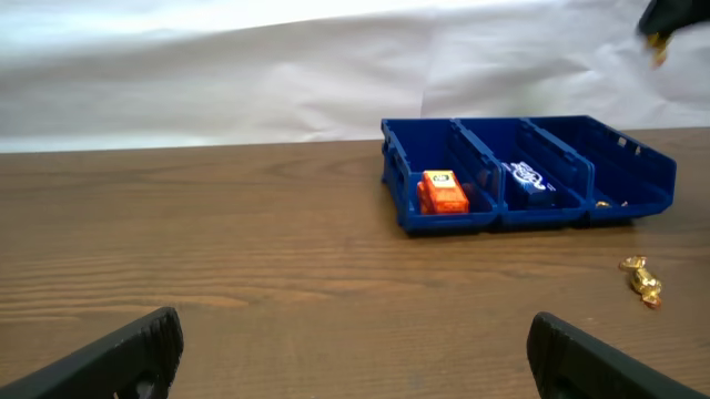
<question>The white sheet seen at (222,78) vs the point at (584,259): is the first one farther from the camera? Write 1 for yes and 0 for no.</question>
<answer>1</answer>
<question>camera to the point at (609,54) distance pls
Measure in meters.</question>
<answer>0.59 m</answer>
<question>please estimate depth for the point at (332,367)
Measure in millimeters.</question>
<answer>265 mm</answer>
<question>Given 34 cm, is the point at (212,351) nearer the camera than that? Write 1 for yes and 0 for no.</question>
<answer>1</answer>
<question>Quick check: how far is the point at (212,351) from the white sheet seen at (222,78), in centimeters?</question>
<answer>41 cm</answer>
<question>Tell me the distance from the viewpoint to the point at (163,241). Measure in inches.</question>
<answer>15 in</answer>
